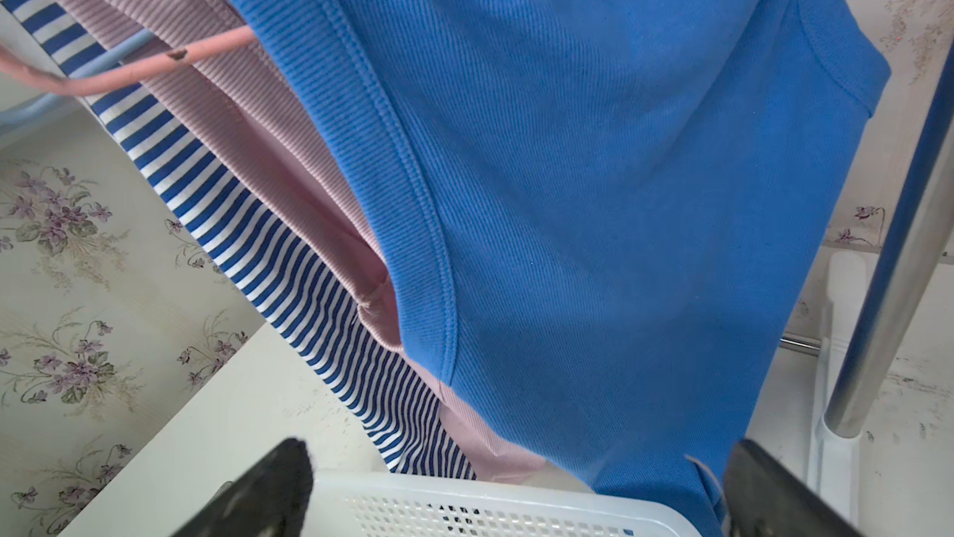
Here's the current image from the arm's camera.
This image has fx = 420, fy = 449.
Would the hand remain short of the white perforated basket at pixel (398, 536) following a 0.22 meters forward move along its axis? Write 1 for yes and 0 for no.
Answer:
0
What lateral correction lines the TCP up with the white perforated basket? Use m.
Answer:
The side-to-side move that centers the gripper on the white perforated basket is 0.103 meters to the left.
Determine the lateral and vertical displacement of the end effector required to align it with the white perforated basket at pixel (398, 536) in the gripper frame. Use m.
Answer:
The alignment correction needed for the white perforated basket at pixel (398, 536) in the end effector's frame is 0.103 meters to the left and 0.310 meters down.
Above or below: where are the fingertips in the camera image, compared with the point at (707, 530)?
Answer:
The fingertips appear above the point at (707, 530) in the camera image.
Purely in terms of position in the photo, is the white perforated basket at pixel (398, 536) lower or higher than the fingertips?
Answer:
In the photo, the white perforated basket at pixel (398, 536) appears lower than the fingertips.
